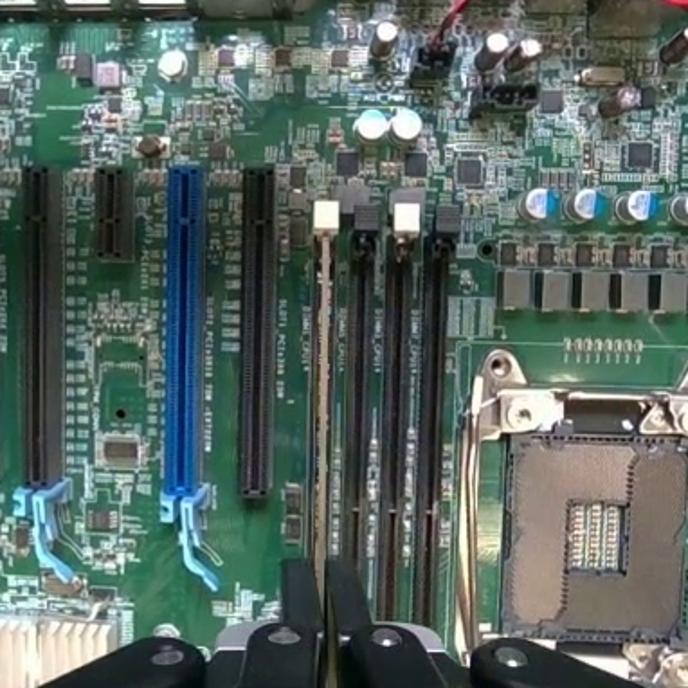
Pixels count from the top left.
How broad is the square CPU socket? Answer in meters.
=> 0.051 meters.
Calculate the distance from the ram at (325, 413) to the square CPU socket at (591, 534). Answer in meters.
=> 0.083 meters.
